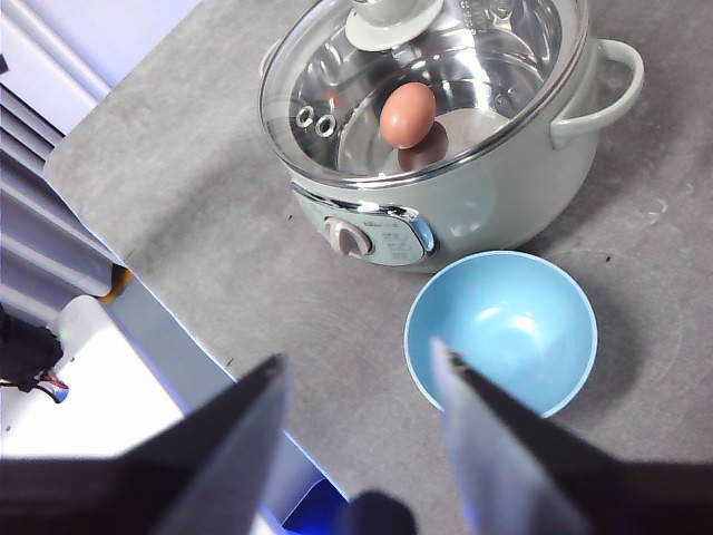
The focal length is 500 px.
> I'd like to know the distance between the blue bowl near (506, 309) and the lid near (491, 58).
8.4 inches or so.
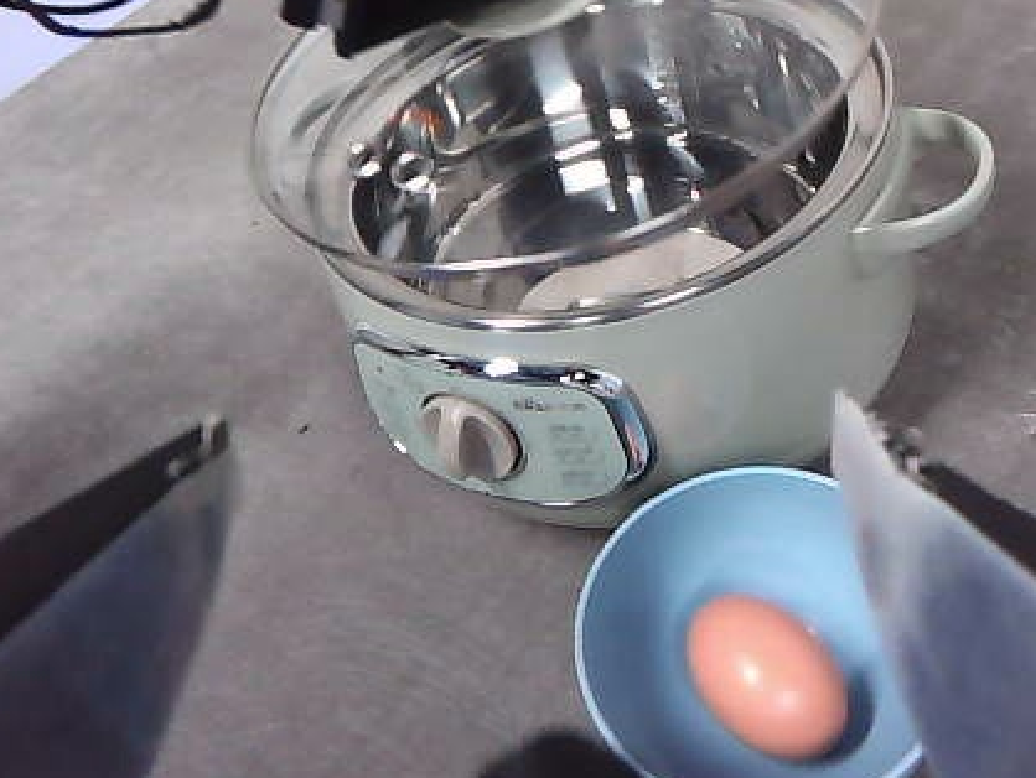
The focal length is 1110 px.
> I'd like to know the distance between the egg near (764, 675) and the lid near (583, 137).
10.3 inches or so.
